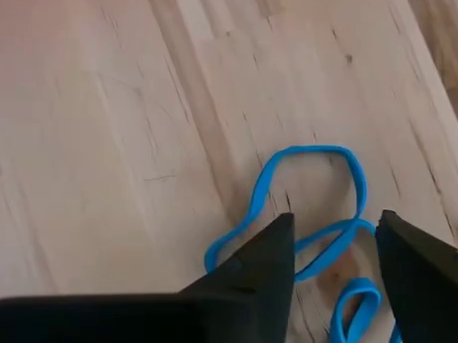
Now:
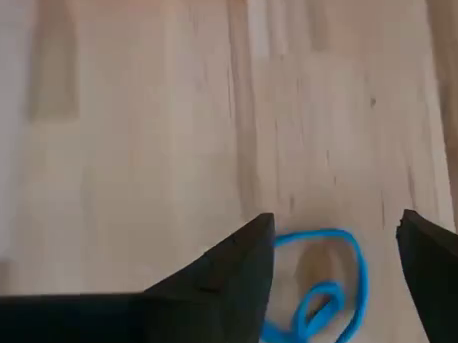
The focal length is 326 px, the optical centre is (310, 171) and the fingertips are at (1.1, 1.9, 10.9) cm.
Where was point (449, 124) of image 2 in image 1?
[441, 59]
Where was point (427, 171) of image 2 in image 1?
[431, 118]
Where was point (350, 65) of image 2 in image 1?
[312, 23]
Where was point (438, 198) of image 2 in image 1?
[451, 143]
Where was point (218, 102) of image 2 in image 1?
[167, 106]
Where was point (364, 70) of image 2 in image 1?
[330, 25]
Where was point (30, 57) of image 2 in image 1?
out of view
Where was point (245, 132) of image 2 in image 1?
[209, 132]
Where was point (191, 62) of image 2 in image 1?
[120, 67]
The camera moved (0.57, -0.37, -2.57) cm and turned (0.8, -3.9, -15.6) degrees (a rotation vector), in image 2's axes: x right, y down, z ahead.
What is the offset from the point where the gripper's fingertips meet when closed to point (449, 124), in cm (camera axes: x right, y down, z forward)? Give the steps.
In image 1: (441, 59)
Lens distortion: small
With the camera's turn undone = (441, 59) rotated by (-0.8, 3.9, 15.6) degrees = (493, 104)
Parallax in x = 493 - 449 = 44 px
Pixels from centre = 493 - 310 = 183 px
Depth = (focal length × move right - pixels from centre × move ahead) / parallax = (326 × 0.57 - 183 × (-2.57)) / 44 = (185.82 - (-470.31)) / 44 = 656.13 / 44 = 14.9 cm
Right of the camera = (x - centre x) × depth / focal length = (449 - 310) × 14.9 / 326 = 6.4 cm
Down from the camera = (y - centre y) × depth / focal length = (124 - 171) × 14.9 / 326 = -2.1 cm
Offset = (right, down, depth) - fingertips = (6.4, -2.1, 14.9) - (1.1, 1.9, 10.9) = (5.3, -4.0, 4.0) cm
Between the fingers? no
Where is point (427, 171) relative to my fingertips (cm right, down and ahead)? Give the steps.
In image 1: (431, 118)
Lens distortion: small
With the camera's turn undone = (431, 118) rotated by (-0.8, 3.9, 15.6) degrees = (466, 160)
Parallax in x = 466 - 427 = 39 px
Pixels from centre = 466 - 310 = 156 px
Depth = (focal length × move right - pixels from centre × move ahead) / parallax = (326 × 0.57 - 156 × (-2.57)) / 39 = (185.82 - (-400.92)) / 39 = 586.74 / 39 = 15.0 cm
Right of the camera = (x - centre x) × depth / focal length = (427 - 310) × 15.0 / 326 = 5.4 cm
Down from the camera = (y - centre y) × depth / focal length = (171 - 171) × 15.0 / 326 = 0.0 cm
Offset = (right, down, depth) - fingertips = (5.4, 0.0, 15.0) - (1.1, 1.9, 10.9) = (4.3, -1.9, 4.1) cm
Between the fingers? no
